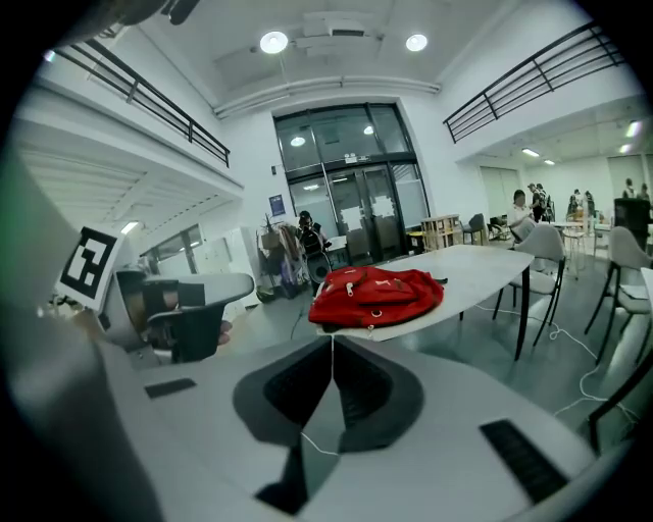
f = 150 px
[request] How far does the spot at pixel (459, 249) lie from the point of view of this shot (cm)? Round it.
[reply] 95
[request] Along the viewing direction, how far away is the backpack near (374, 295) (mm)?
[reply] 497
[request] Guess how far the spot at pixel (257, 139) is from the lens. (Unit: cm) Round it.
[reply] 292
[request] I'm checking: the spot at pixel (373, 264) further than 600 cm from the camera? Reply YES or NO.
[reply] NO
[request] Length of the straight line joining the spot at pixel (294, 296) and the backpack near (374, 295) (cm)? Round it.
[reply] 268
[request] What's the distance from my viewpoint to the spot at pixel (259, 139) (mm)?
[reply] 2923
